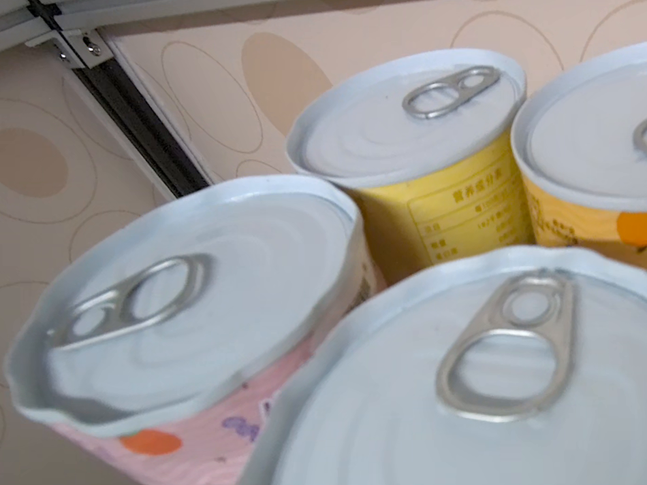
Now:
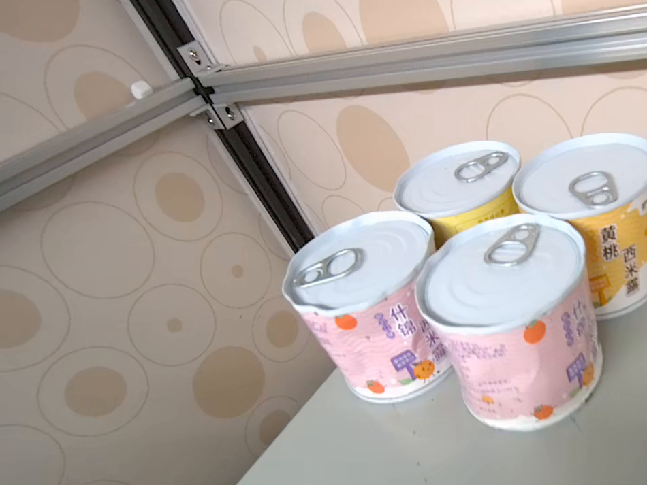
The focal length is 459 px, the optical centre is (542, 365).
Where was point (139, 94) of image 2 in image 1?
out of view
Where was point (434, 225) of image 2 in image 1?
[363, 203]
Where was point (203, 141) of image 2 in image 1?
[56, 85]
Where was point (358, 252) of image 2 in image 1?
[200, 262]
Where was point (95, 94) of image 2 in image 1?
out of view
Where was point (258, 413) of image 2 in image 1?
hidden
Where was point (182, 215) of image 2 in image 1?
[34, 188]
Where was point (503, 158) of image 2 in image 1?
[492, 76]
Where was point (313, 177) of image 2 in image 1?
[220, 135]
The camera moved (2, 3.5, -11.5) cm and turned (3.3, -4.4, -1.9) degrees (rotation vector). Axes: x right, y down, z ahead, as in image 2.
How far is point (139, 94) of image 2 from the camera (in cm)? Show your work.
Same point in image 1: out of view, so can't triangulate
Depth by eye ≈ 54.2 cm
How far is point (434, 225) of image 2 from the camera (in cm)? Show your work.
Same point in image 1: (363, 203)
Lens distortion: small, but non-square pixels can throw off triangulation
Depth by eye ≈ 24.4 cm
